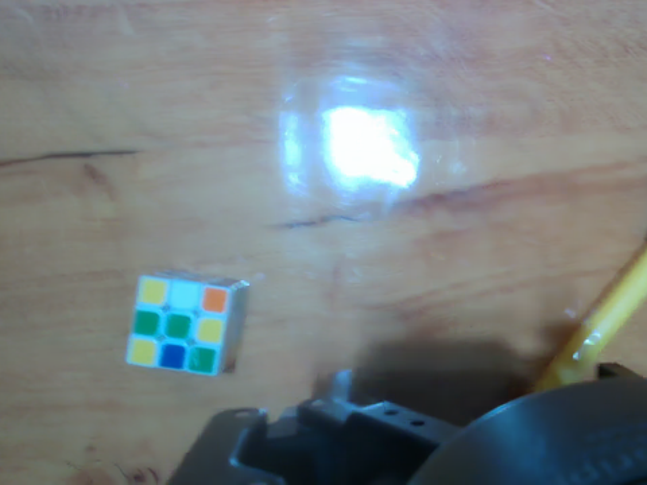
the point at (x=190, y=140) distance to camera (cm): 43.2
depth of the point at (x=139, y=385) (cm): 43.7
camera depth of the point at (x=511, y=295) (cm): 42.0
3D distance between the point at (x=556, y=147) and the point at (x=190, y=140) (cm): 25.4
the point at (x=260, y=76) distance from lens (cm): 42.9
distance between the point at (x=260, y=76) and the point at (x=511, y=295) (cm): 23.3
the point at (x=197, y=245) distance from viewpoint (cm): 43.3
